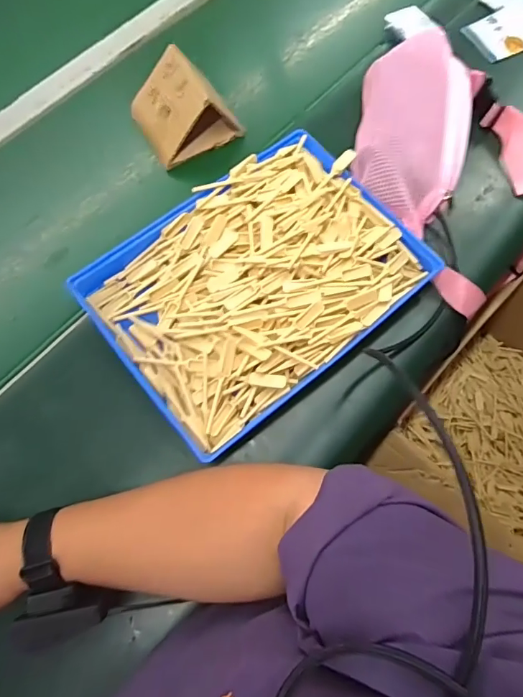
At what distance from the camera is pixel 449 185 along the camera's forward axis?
1.605 feet

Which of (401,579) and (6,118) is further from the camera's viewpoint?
(6,118)

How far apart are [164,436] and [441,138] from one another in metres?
0.458

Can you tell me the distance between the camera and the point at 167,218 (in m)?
0.480

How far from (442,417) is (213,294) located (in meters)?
0.561

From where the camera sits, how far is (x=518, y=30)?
629 millimetres

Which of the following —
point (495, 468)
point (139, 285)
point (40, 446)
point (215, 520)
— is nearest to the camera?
point (215, 520)

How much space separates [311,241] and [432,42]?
1.032 feet

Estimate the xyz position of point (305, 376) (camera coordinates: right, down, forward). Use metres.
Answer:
(0.042, 0.027, 0.424)

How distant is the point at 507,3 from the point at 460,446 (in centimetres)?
71.2

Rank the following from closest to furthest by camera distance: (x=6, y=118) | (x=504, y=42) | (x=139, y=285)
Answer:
(x=139, y=285), (x=6, y=118), (x=504, y=42)

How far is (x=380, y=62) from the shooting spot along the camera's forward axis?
0.559 meters

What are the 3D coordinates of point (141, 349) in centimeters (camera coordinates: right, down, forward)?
(-12.4, 0.1, 45.5)

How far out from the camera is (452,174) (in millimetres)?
488

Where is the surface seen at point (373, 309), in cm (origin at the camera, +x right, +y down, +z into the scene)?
(11.2, -3.9, 44.5)

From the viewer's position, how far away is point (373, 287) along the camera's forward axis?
1.478 feet

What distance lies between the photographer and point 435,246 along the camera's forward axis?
491 millimetres

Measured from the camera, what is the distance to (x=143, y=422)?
49.3 centimetres

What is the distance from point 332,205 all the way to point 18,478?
42.0 centimetres

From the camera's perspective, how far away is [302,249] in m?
0.446

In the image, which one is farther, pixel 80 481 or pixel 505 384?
pixel 505 384

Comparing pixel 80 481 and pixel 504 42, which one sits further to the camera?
pixel 504 42

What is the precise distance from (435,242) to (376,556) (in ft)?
1.142
